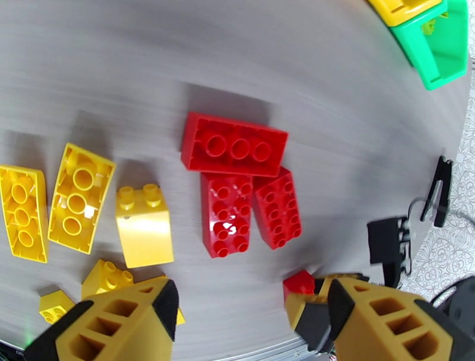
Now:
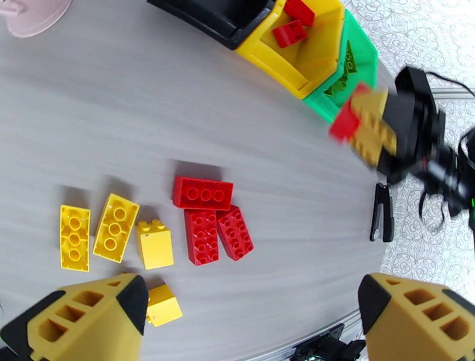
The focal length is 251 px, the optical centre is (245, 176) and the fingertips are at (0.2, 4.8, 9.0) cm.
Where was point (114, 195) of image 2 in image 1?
[74, 148]
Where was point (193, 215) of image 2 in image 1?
[214, 182]
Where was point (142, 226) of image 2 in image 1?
[124, 199]
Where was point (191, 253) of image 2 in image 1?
[206, 240]
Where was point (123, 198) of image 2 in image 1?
[90, 152]
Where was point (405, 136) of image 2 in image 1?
out of view
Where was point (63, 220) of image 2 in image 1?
[4, 188]
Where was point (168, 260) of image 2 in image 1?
[164, 255]
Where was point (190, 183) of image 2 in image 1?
[213, 126]
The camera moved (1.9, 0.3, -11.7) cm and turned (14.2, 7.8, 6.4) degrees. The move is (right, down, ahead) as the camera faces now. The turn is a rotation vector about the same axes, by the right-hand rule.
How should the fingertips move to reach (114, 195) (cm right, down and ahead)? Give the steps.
In image 1: (74, 148)
Lens distortion: too large to triangulate
Depth ~ 20.7 cm
Right of the camera ~ -12.1 cm
Down from the camera ~ 1.8 cm
From the fingertips = (right, down, depth) - fingertips = (-12.1, 1.8, 20.7) - (0.2, 4.8, 9.0) = (-12.3, -3.0, 11.7) cm
If I closed now, would that point be between the fingertips? no
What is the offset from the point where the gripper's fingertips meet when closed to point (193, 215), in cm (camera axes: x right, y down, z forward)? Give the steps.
In image 1: (214, 182)
Lens distortion: small
Corrected for the turn = (214, 182) rotated by (-14.2, -7.8, -6.4) degrees = (181, 253)
Disparity in y = 253 - 215 = 38 px
Pixels from centre = 253 - 176 = 77 px
Depth = (focal length * move down - pixels from centre * move ahead) / disparity = (251 * 0.3 - 77 * (-11.7)) / 38 = (75.3 - (-900.9)) / 38 = 976.2 / 38 = 25.7 cm
Right of the camera = (x - centre x) * depth / focal length = (193 - 245) * 25.7 / 251 = -5.3 cm
Down from the camera = (y - centre y) * depth / focal length = (215 - 176) * 25.7 / 251 = 4.0 cm
From the fingertips = (right, down, depth) - fingertips = (-5.3, 4.0, 25.7) - (0.2, 4.8, 9.0) = (-5.5, -0.8, 16.7) cm
If I closed now, would that point be between the fingertips? no
